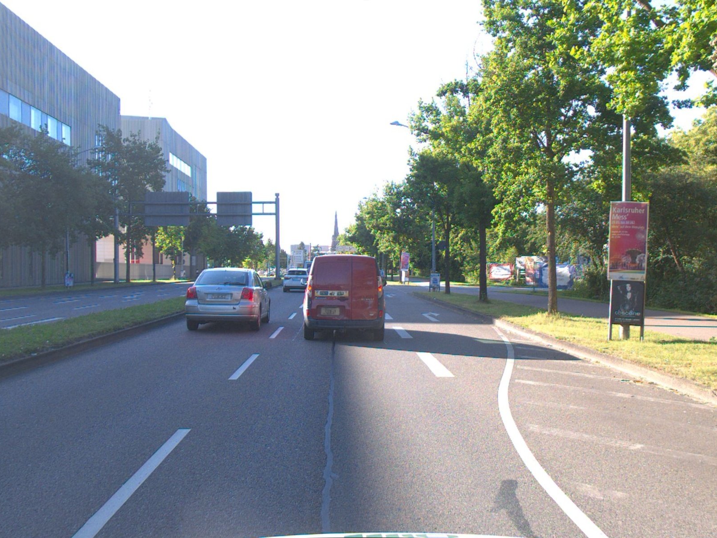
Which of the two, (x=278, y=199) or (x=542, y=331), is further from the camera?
(x=278, y=199)

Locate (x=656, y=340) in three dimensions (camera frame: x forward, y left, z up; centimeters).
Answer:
(1456, -601, -137)

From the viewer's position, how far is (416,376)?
10400mm

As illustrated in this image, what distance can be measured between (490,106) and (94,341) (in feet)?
38.9

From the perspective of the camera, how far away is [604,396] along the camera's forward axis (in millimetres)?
8791

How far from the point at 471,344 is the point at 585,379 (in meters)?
4.65

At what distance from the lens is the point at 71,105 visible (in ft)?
241

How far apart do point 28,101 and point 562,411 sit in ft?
214

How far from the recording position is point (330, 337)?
15907mm

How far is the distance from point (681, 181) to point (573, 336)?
16533 mm

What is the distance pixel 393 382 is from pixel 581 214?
3154 cm

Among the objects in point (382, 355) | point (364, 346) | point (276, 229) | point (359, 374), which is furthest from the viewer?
point (276, 229)

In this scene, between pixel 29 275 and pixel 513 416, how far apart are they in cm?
6338

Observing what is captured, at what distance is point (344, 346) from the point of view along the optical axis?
559 inches

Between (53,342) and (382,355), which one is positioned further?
(382,355)

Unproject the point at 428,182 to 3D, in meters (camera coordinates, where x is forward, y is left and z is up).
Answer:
(31.73, -3.07, 3.64)

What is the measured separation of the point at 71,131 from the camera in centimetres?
7358

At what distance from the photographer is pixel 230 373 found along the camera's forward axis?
10.5m

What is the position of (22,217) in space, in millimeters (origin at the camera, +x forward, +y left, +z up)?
(46923, 21724, 3194)

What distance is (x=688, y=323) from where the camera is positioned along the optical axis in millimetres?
18116

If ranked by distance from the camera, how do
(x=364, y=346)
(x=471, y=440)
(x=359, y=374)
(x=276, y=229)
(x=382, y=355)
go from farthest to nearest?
(x=276, y=229) > (x=364, y=346) > (x=382, y=355) > (x=359, y=374) > (x=471, y=440)

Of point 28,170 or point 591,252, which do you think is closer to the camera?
point 591,252

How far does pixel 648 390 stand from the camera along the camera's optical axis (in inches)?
367
